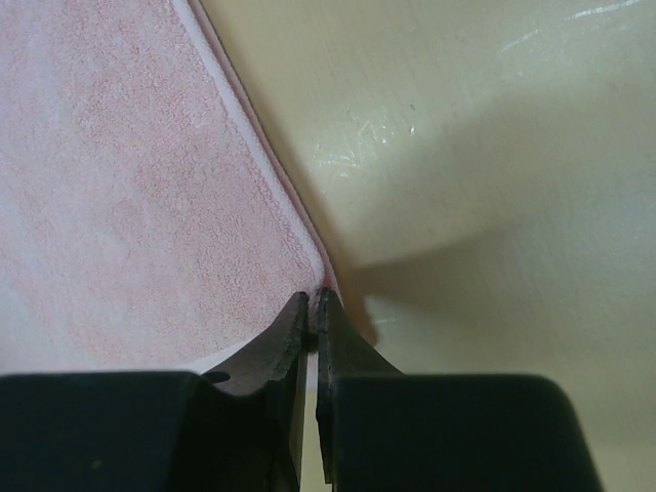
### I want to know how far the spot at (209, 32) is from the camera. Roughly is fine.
Estimated at 6 inches.

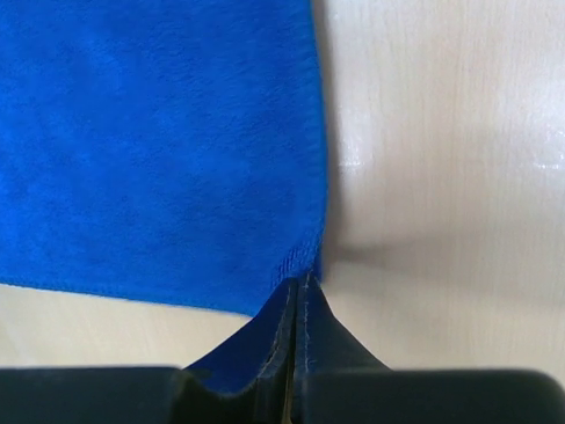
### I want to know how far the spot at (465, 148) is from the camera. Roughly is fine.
Estimated at 5 inches.

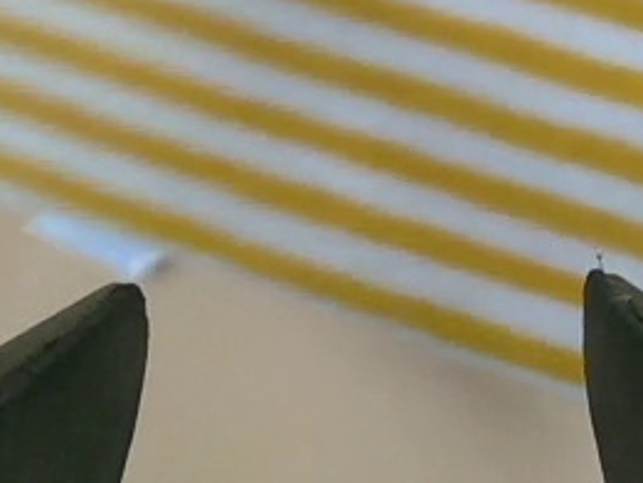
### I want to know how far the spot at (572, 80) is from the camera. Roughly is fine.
Estimated at 9 inches.

